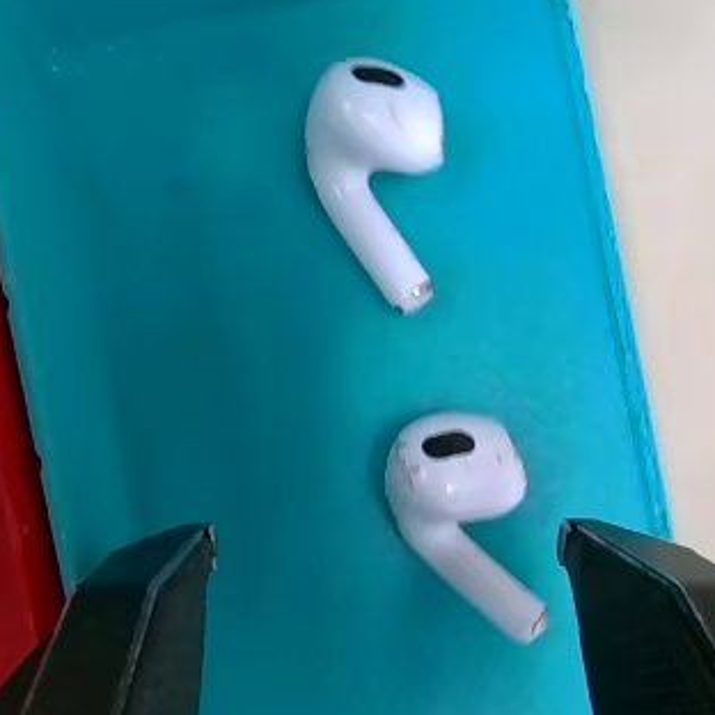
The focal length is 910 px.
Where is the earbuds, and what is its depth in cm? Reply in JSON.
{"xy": [459, 491], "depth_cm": 12.2}
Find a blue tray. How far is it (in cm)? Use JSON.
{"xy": [211, 216], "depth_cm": 13.5}
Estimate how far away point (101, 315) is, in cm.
13.3
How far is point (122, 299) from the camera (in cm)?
13.4
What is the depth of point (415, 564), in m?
0.135
